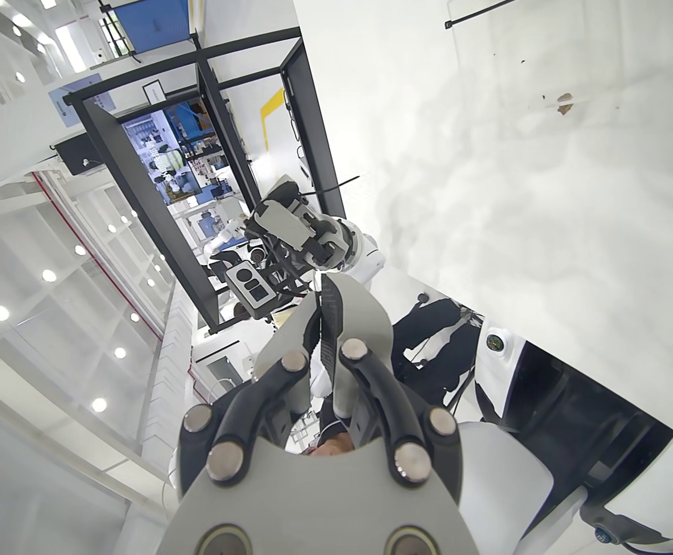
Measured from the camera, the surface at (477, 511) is 32.8 cm away.
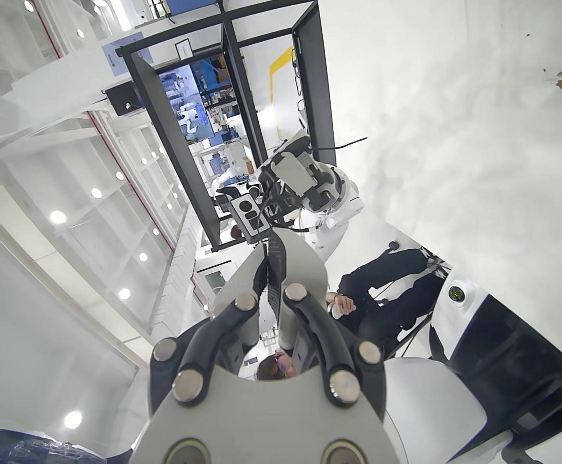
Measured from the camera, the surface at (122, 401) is 278.1 cm away.
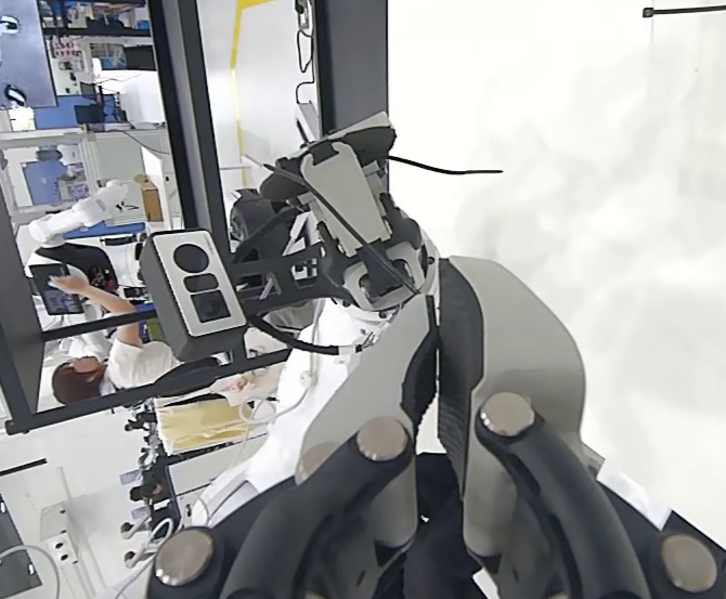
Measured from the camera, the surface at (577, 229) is 37.0 cm away.
